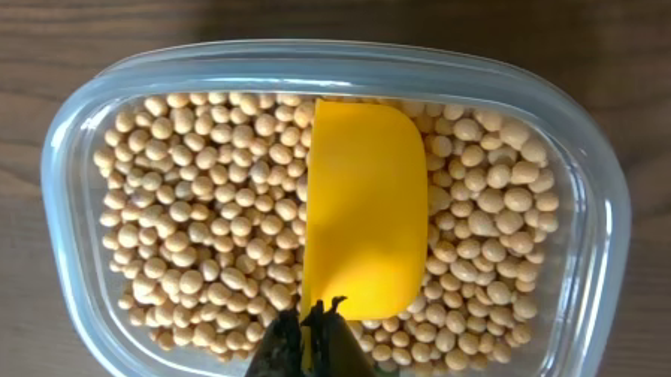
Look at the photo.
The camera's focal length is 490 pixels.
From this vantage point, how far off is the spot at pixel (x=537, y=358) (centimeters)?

About 14.8 centimeters.

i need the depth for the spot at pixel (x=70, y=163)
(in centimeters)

About 14.0 centimeters.

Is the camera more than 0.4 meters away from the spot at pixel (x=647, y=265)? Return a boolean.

False

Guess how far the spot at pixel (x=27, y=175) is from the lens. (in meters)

About 0.227 meters.

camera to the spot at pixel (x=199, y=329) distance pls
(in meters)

About 0.163 meters.

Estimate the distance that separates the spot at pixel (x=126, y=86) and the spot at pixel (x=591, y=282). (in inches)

About 5.1 inches.

